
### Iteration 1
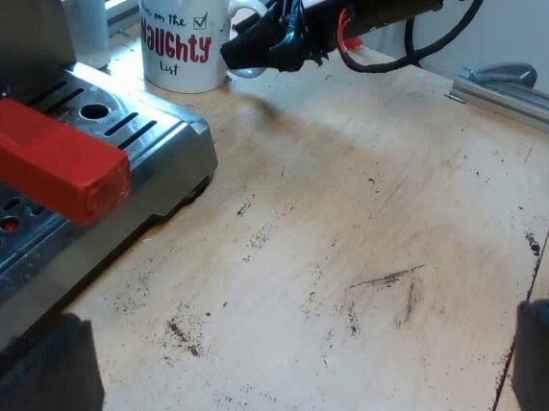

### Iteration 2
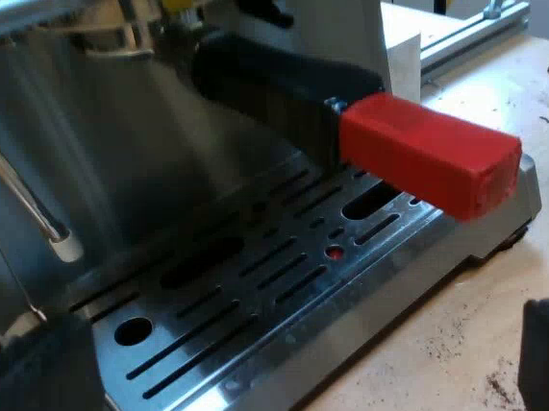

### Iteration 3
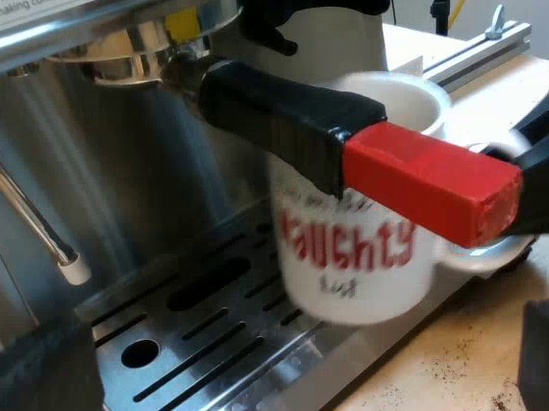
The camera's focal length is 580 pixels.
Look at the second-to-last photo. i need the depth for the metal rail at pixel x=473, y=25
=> Around 64.9 centimeters
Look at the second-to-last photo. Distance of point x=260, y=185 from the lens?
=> Around 39.1 centimeters

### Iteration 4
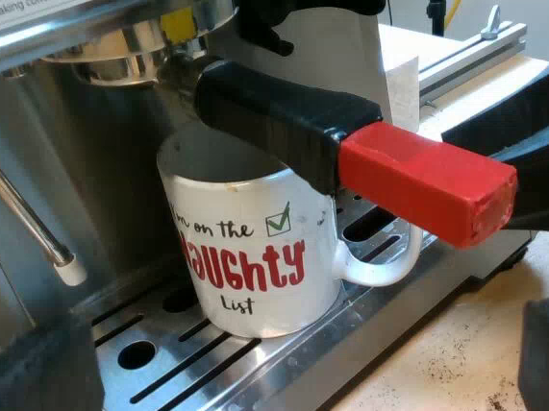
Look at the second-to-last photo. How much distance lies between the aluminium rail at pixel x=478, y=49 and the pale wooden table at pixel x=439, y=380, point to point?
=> Around 44.3 centimeters
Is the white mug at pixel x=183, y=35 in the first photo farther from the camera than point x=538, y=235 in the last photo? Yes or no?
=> Yes
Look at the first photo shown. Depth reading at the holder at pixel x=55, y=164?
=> Around 16.9 centimeters
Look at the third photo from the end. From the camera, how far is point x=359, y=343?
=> Around 30.9 centimeters
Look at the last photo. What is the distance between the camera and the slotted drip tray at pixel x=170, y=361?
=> Around 28.9 centimeters
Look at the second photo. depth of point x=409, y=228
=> Around 33.1 centimeters
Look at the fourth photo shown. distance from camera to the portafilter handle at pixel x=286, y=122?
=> Around 18.5 centimeters
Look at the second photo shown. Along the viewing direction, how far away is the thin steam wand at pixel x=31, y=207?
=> Around 29.2 centimeters
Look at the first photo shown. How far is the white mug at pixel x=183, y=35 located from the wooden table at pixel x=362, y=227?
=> Around 22.7 centimeters
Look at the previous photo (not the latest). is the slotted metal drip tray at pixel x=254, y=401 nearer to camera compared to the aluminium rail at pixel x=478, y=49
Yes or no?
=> Yes
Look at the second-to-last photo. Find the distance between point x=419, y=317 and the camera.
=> Around 33.5 centimeters
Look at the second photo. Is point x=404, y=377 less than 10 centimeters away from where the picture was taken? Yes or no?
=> No
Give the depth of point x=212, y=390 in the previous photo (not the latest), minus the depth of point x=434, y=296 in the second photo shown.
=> -9.1 centimeters
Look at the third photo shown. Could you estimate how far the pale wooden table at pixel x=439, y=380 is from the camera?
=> Around 32.4 centimeters
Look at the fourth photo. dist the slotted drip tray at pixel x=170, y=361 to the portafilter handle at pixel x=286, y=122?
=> Around 15.7 centimeters
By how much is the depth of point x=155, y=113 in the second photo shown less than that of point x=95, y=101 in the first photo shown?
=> 9.7 centimeters
